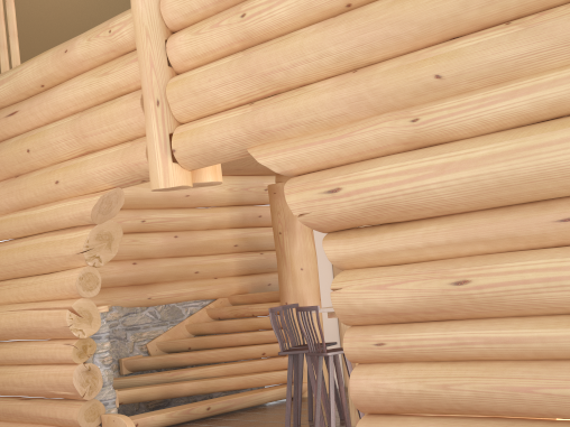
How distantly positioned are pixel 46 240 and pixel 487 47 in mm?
6665

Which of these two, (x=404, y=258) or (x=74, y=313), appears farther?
(x=74, y=313)

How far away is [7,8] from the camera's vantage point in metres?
12.4

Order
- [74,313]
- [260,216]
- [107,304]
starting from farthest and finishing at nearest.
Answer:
[260,216] > [107,304] > [74,313]

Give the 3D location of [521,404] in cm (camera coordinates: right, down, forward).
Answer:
(159, 128, 659)

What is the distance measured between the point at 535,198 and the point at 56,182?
6328 mm

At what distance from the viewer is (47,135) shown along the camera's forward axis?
11406mm

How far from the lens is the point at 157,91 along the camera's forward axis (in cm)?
968

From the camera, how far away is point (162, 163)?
9.64 m

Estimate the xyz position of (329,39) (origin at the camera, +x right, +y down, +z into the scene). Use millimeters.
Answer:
(351, -1364, 7915)

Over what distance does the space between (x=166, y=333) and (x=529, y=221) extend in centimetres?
785

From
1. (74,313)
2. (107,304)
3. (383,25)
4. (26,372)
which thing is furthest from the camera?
(107,304)

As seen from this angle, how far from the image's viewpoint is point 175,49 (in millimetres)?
9587

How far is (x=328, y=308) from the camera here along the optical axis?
33.6ft

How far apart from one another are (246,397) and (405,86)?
20.2 feet

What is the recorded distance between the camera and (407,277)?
7.36m

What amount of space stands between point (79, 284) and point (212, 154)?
9.62 feet

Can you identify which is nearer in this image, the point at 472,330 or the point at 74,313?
the point at 472,330

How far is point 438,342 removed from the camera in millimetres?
7155

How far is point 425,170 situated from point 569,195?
1.10m

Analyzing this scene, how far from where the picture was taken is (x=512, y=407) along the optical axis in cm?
667

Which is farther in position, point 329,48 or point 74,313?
point 74,313

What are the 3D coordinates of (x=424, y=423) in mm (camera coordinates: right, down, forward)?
(1043, 1565, 7324)
